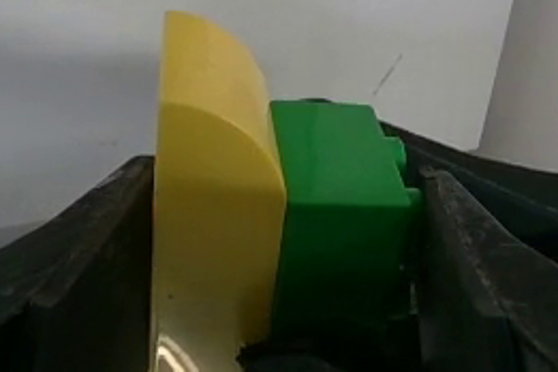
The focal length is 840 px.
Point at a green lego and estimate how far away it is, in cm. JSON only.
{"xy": [341, 208], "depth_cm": 12.3}
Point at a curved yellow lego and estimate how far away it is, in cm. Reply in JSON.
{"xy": [212, 229], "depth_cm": 12.2}
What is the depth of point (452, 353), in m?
0.103
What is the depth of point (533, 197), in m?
0.188
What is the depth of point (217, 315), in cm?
12.9
